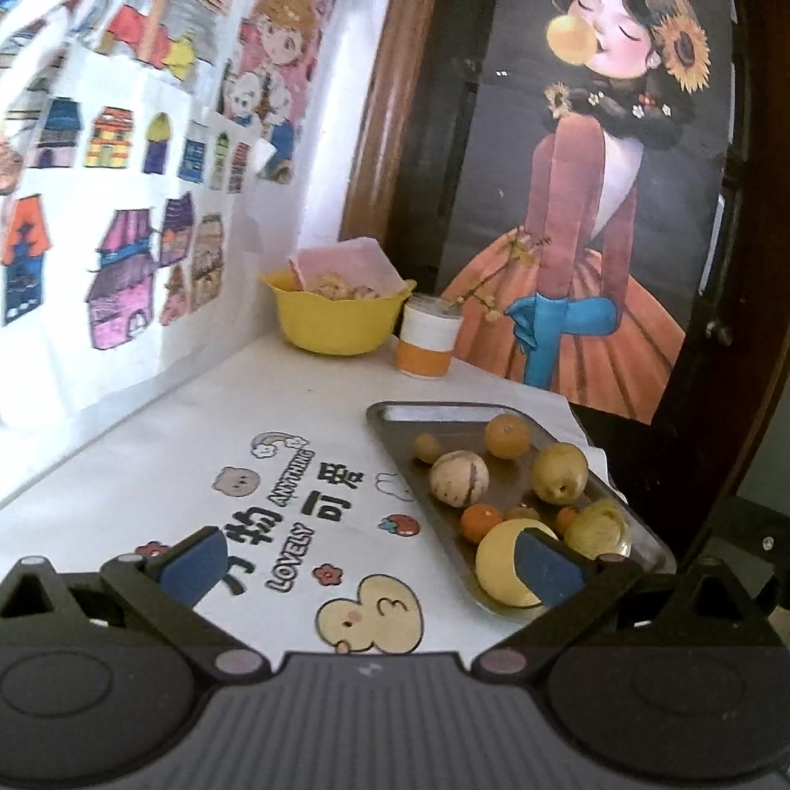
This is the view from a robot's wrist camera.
Please, the length of the white-and-orange cup @ (426, 344)? -> 112 millimetres or so.
What width must the gripper clear to close on the white-and-orange cup @ (426, 344)? -> It measures about 78 millimetres.
what is distance of the white tabletop @ (173, 450) to the camera -> I'd estimate 345 millimetres.
Estimate depth: the orange dress @ (580, 256). -> It's about 823 millimetres away.
